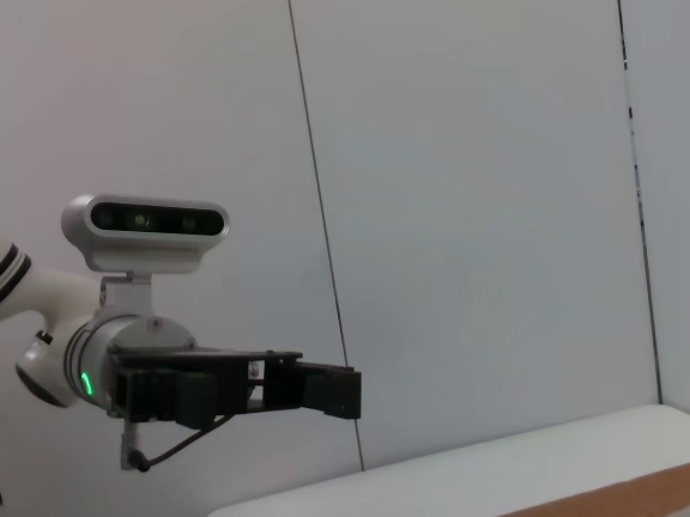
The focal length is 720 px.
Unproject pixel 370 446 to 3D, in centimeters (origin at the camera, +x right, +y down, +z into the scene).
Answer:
(3.3, 24.0, 92.7)

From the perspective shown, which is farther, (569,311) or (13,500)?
(569,311)

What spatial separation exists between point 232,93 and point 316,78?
0.331 feet

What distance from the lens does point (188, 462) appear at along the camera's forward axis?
865 millimetres

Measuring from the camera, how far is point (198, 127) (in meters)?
0.827

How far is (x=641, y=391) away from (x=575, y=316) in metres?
0.150

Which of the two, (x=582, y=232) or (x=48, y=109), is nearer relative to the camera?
(x=48, y=109)

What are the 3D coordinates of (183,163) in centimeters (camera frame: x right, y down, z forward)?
(-18.4, -10.9, 82.7)

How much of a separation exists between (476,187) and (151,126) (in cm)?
40.5

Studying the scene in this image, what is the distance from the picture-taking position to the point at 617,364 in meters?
1.002

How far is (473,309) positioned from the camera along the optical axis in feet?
3.111

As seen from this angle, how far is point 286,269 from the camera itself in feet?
2.851

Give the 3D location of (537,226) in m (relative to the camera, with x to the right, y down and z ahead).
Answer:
(0.251, -0.042, 0.951)

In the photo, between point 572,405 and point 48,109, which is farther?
point 572,405

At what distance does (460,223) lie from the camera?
92.9 cm

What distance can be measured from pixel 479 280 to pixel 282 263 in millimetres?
264

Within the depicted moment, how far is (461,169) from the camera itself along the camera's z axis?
3.017 feet

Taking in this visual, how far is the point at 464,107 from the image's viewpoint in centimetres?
91.0

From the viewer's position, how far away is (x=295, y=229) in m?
0.868

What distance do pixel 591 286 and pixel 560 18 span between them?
0.350 m

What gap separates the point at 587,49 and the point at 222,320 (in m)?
0.570
